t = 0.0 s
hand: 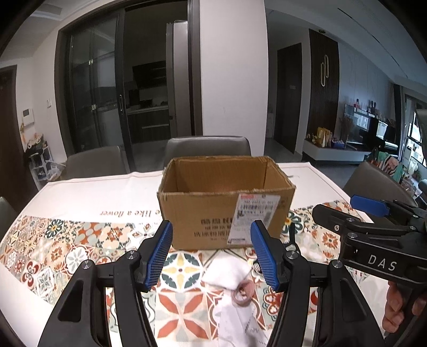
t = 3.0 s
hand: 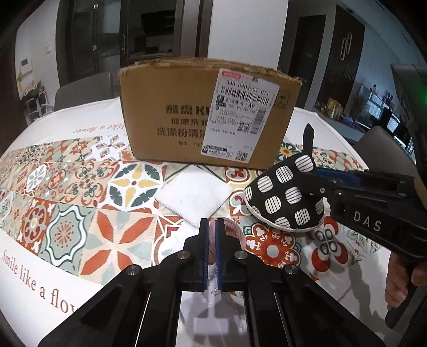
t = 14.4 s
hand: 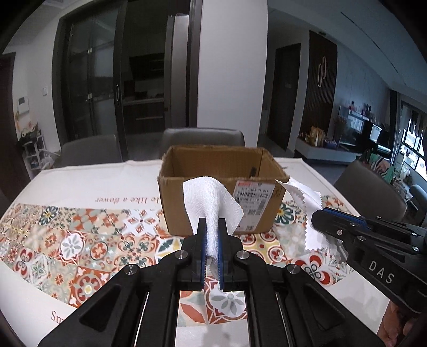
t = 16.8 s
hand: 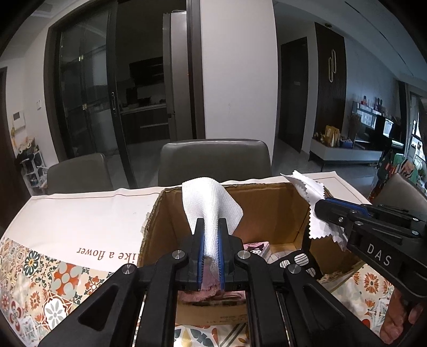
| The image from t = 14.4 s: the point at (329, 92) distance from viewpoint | 190 centimeters |
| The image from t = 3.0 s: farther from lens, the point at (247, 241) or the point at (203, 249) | The point at (247, 241) |
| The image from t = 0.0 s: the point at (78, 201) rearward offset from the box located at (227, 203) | 21 centimeters |
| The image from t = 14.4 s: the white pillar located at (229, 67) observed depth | 112 centimeters |
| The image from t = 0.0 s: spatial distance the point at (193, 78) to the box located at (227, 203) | 125 centimeters |
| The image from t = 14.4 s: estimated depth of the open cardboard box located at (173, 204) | 29 centimeters |
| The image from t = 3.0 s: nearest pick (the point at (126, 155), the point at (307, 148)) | The point at (307, 148) |
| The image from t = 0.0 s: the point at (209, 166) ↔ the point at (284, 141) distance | 313 centimeters |
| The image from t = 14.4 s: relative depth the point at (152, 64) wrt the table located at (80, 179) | 203 centimeters |
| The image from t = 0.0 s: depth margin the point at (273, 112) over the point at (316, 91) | 139 centimeters |
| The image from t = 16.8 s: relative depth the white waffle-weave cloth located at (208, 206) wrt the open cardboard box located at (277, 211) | -11 centimeters |
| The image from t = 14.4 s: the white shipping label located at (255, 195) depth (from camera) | 29 centimeters |
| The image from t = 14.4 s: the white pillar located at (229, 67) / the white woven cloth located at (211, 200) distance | 139 centimeters |
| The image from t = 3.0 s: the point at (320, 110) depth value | 179 centimeters |
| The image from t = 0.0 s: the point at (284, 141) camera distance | 302 centimeters |
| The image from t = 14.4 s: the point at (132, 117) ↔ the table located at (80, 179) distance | 293 centimeters |
